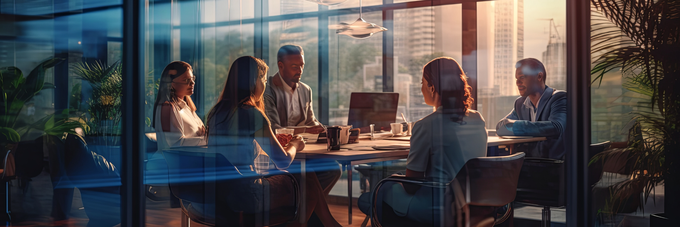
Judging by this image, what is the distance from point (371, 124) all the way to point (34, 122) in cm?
240

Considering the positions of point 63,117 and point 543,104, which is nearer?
point 543,104

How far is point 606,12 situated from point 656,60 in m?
0.35

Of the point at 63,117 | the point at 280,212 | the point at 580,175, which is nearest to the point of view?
the point at 280,212

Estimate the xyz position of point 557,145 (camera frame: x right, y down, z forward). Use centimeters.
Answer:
(120, 17, 258)

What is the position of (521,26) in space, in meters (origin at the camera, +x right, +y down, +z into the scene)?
(0.92, -0.44, 2.38)

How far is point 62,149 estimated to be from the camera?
10.7ft

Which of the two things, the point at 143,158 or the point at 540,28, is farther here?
the point at 143,158

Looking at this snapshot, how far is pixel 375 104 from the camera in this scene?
2.44 m

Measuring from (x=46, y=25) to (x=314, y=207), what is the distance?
2.28 m

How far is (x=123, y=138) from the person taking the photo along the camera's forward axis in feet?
10.6

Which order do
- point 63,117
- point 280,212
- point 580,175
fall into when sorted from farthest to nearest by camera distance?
point 63,117 > point 580,175 > point 280,212

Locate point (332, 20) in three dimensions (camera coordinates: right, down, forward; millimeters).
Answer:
(-42, -507, 2553)

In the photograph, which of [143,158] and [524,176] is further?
[143,158]

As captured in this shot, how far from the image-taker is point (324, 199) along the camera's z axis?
2670mm

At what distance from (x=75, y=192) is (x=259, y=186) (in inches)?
72.5

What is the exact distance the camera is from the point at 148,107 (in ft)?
10.5

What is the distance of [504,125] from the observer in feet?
7.69

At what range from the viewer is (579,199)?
259 cm

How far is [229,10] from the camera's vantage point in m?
2.78

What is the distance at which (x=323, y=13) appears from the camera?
101 inches

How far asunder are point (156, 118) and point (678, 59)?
3.05 meters

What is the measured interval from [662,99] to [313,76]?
185cm
